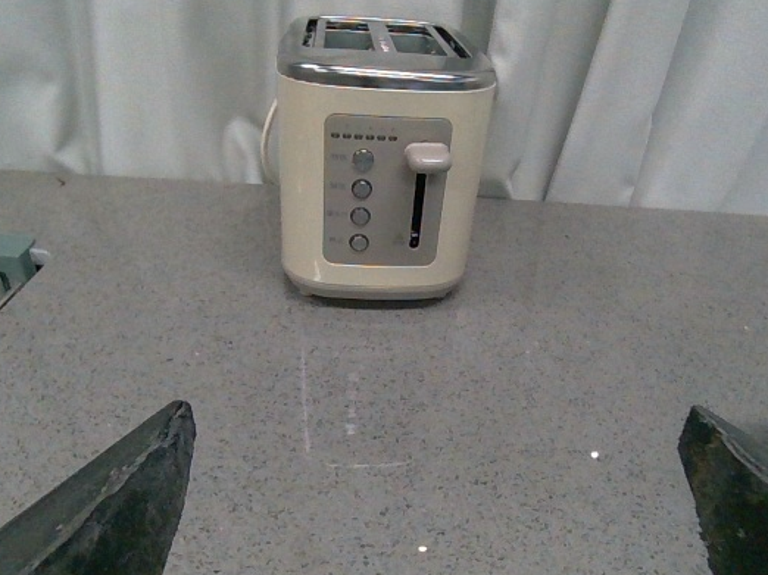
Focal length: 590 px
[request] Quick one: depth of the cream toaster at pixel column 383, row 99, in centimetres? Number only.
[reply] 38.5
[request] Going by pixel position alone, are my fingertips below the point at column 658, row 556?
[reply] no
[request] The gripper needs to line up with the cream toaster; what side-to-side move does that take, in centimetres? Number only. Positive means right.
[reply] -0.6
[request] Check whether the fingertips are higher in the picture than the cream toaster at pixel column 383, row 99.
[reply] no
